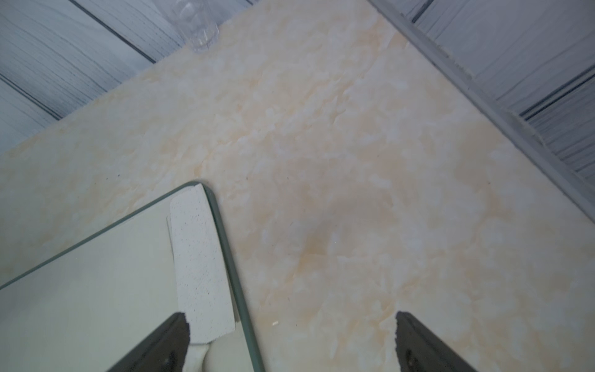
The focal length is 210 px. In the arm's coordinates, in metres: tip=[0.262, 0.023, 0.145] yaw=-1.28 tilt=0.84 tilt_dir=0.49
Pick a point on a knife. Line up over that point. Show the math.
Knife: at (199, 257)
Spot straight below the gripper: (323, 291)
Offset right in the image ≈ -0.149 m
Offset up in the image ≈ 0.033 m
Image right, in the arm's axes = (cos(yaw), sin(yaw)) = (cos(-1.28), sin(-1.28)) = (0.287, -0.958)
Image up, in the arm's axes = (-sin(yaw), cos(yaw)) = (0.958, 0.287)
Move = offset right · image right + offset up · image up = -0.149 · (0.287, -0.958) + 0.033 · (0.958, 0.287) = (-0.011, 0.152) m
Target = tip + move = (0.262, 0.023) + (-0.011, 0.152) = (0.251, 0.175) m
Distance to move = √((-0.011)² + 0.152²) = 0.152 m
Lined up before moving (within 0.02 m)? 0.152 ≥ 0.02, so no
